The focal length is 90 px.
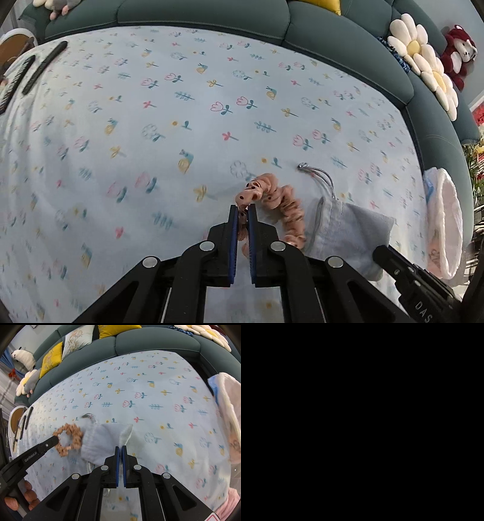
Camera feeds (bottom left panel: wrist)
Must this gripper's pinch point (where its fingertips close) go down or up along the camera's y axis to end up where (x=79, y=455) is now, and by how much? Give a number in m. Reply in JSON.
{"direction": "down", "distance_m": 0.021}

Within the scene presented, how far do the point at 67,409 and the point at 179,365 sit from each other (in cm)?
33.7

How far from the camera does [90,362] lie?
55.2 cm

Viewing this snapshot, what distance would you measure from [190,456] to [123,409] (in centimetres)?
14.3

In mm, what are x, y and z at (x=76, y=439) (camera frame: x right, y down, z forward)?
(-86, 26, 164)

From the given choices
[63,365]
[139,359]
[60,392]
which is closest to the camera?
[139,359]

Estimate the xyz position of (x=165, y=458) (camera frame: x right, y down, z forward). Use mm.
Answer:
(66, 47, 121)

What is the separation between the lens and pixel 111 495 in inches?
4.77

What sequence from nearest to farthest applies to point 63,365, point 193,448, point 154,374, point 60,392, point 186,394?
point 193,448, point 186,394, point 154,374, point 60,392, point 63,365

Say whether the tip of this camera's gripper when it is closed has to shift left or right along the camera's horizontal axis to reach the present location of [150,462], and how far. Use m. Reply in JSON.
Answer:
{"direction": "right", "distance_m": 0.042}

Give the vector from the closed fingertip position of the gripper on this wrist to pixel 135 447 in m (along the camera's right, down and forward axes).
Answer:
(0.021, -0.004, 0.012)

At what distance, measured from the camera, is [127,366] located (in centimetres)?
22.2

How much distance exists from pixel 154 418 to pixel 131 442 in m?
0.06

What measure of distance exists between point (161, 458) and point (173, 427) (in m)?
0.05

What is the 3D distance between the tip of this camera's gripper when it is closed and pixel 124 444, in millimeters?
11

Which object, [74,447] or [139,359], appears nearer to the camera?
[74,447]

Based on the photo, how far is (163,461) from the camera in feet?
0.40

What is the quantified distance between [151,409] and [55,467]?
0.836 feet

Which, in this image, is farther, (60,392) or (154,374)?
(60,392)

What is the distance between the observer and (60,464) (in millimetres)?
171

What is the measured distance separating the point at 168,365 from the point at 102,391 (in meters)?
0.19

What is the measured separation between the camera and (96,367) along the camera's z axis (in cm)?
26.8

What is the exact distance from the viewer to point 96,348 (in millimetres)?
514

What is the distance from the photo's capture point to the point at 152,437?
139mm

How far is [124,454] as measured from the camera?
0.10 meters

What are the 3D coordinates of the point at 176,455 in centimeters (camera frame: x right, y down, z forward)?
(8.3, 4.3, 11.7)

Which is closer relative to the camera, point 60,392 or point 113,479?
point 113,479
